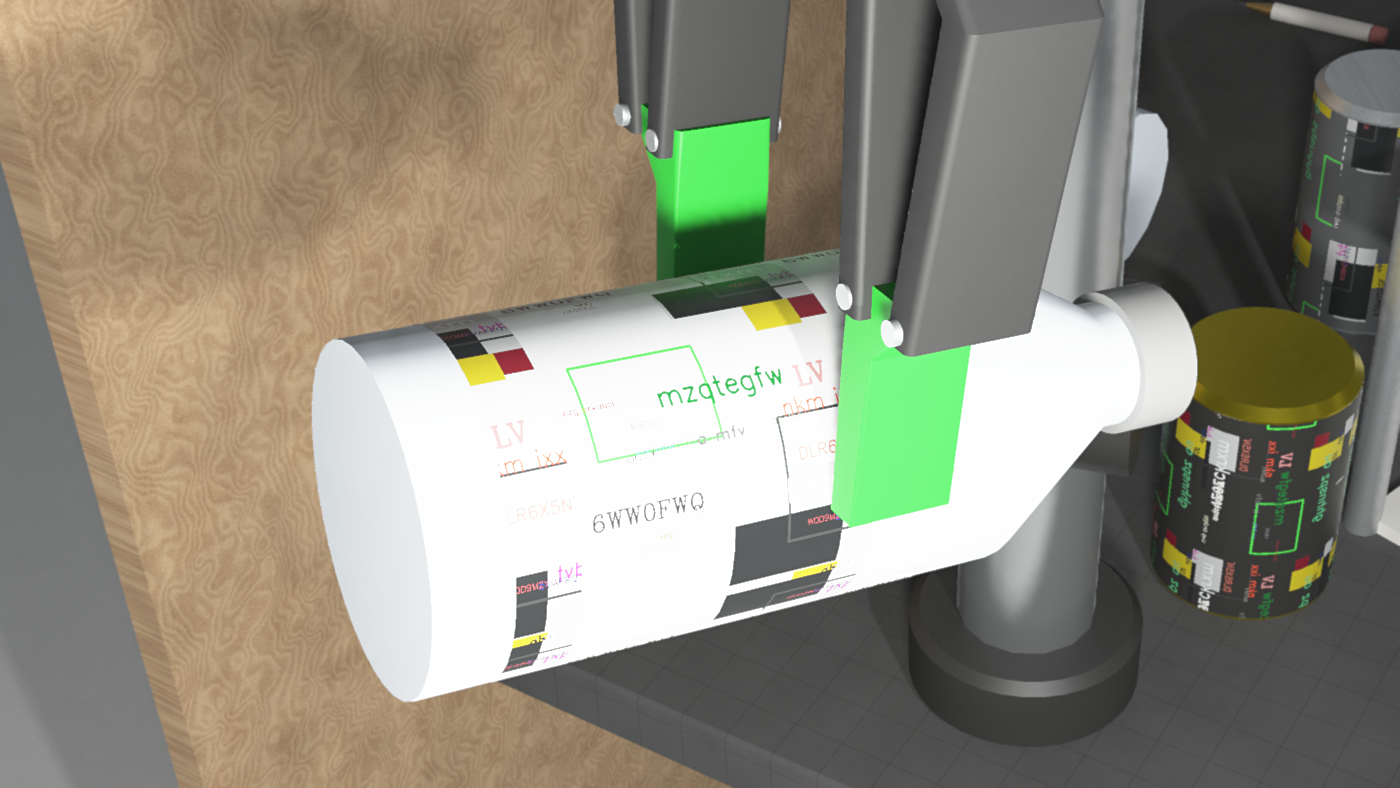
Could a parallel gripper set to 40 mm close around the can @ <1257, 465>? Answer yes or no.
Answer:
No.
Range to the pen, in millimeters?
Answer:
1267
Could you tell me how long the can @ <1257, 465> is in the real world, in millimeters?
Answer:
127
